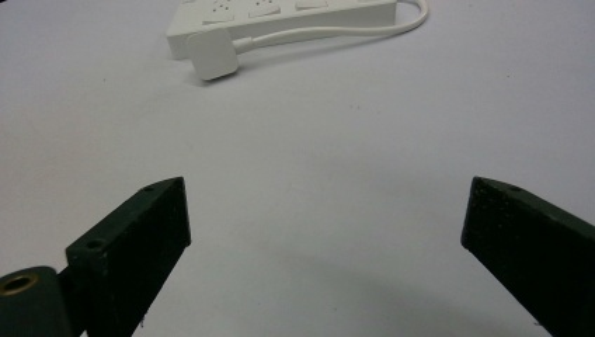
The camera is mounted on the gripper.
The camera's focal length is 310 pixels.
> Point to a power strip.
<281, 16>
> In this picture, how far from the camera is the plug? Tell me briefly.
Roughly 0.248 m.
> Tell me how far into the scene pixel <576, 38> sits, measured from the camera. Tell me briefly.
About 0.243 m.
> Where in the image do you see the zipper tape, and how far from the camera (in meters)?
I'd need a view that shows the zipper tape, and this one doesn't.
